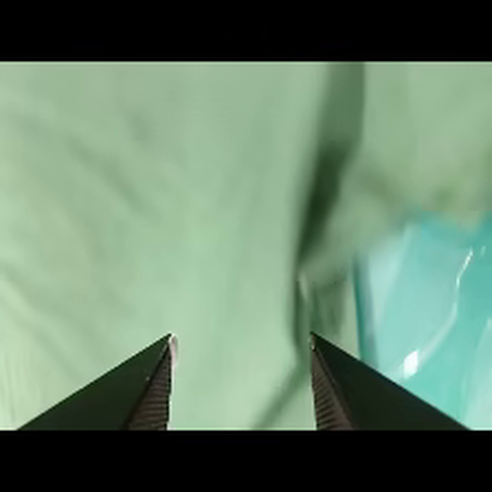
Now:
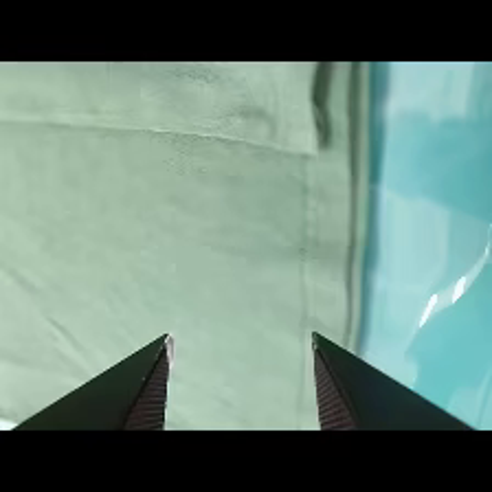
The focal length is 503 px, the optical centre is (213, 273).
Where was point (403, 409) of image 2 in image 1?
on the gripper
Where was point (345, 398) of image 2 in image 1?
on the gripper
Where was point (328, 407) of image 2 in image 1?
on the gripper
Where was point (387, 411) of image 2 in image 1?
on the gripper
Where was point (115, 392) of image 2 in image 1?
on the gripper
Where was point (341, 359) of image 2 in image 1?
on the gripper
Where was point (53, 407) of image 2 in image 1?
on the gripper
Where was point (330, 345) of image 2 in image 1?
on the gripper
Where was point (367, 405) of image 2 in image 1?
on the gripper
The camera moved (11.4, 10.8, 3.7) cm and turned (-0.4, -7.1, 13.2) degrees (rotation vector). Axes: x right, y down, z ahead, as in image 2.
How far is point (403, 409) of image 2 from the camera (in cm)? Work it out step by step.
Same point in image 1: it moves with the camera, so can't triangulate
Depth ≈ 10.9 cm
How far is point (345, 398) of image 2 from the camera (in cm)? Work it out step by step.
Same point in image 1: it moves with the camera, so can't triangulate
Depth ≈ 12.7 cm
